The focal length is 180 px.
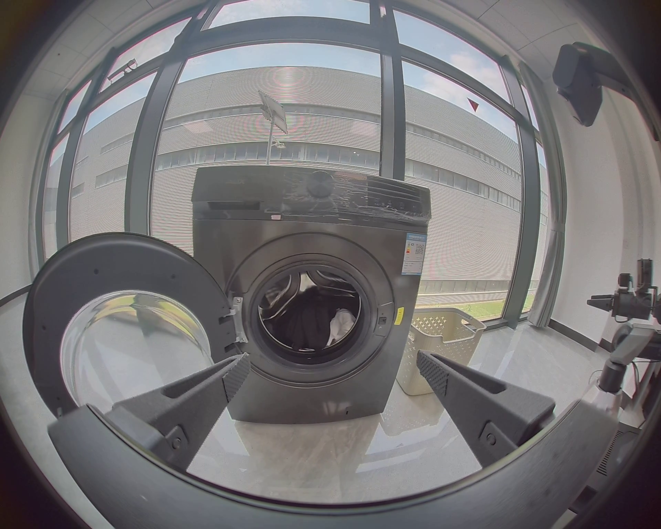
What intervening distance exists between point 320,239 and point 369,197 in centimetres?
15.0

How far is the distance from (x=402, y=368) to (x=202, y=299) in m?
0.843

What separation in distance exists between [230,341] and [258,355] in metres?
0.109

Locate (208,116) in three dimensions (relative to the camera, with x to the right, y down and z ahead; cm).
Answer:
(-72.4, -89.0, 75.7)

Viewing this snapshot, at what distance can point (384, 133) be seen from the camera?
33.52 inches

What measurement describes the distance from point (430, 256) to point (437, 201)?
0.348 metres

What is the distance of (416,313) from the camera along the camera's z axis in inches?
33.12

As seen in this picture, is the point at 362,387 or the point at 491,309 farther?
the point at 491,309

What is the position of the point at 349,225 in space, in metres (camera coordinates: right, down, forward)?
(0.048, -0.088, 0.405)

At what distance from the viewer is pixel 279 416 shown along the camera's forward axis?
19.94 inches

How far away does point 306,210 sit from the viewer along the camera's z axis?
1.249ft

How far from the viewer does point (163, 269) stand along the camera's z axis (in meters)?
0.232

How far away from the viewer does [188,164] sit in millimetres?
808

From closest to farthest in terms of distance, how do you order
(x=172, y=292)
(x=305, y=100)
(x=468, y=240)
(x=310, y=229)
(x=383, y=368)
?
(x=172, y=292)
(x=310, y=229)
(x=383, y=368)
(x=305, y=100)
(x=468, y=240)

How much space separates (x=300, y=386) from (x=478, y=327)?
2.706 feet

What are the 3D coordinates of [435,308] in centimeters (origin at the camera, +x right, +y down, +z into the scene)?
(56.3, 23.7, 84.8)

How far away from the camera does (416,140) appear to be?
89.3 centimetres

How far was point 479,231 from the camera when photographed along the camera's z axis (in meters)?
1.074

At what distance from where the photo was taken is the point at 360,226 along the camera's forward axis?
410mm

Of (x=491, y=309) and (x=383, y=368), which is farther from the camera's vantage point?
(x=491, y=309)

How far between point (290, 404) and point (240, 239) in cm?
53.9

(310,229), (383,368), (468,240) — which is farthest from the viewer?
(468,240)

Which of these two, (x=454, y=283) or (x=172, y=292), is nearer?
(x=172, y=292)
